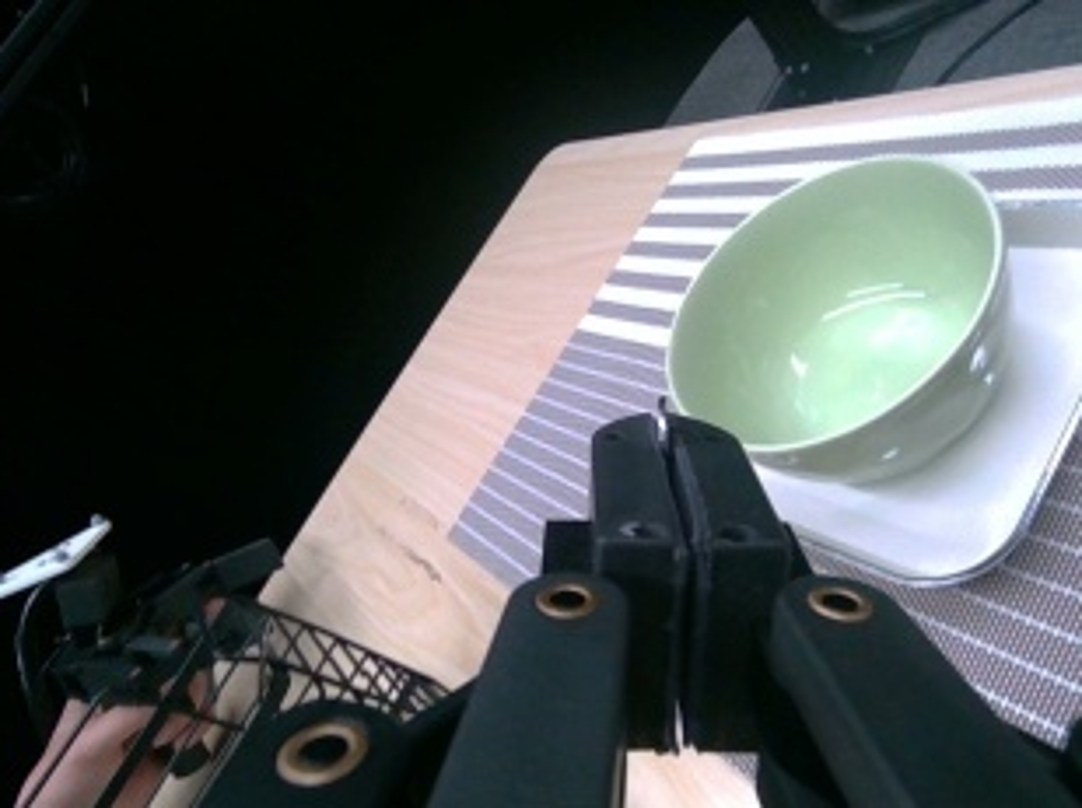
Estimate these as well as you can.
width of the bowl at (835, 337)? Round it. About 0.12 m
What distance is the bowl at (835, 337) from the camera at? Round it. About 0.31 m
